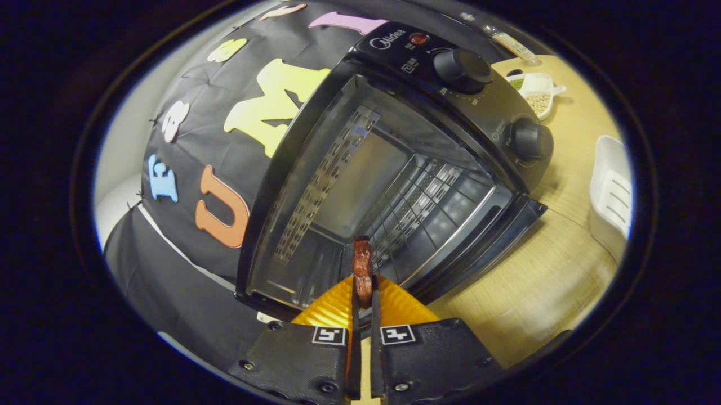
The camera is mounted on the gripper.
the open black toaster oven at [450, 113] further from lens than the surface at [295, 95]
no
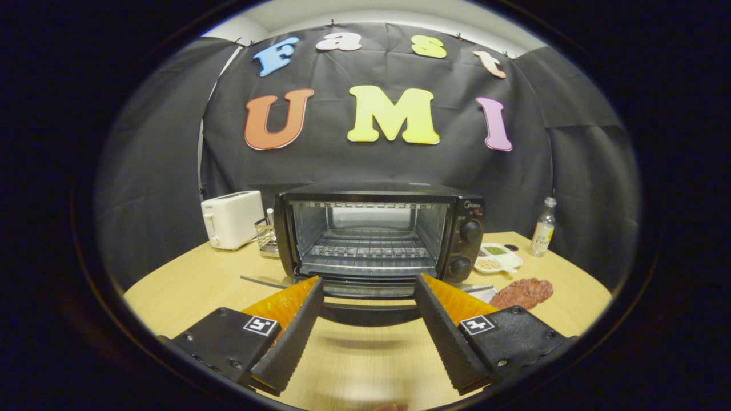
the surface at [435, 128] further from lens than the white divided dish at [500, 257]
yes
